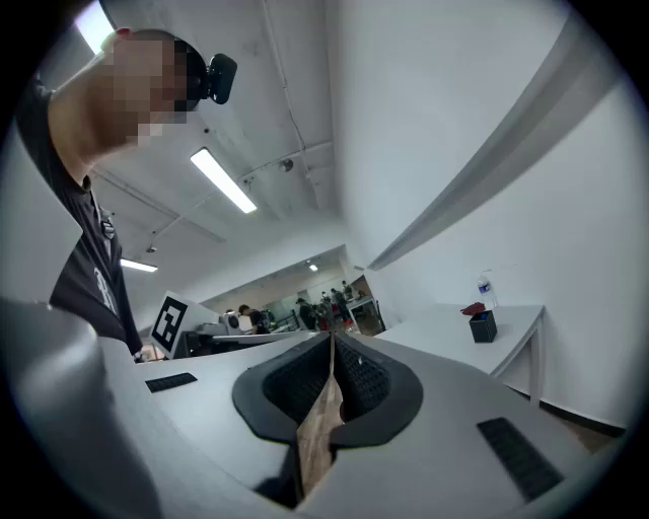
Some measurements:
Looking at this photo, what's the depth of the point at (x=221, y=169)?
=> About 1.20 m
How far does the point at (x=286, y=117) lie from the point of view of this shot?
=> About 1.21 m
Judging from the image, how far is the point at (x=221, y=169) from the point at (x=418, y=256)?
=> About 2.04 m
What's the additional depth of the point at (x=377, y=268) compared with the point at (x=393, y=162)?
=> About 1.71 m
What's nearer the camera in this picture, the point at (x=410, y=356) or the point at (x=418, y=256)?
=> The point at (x=410, y=356)
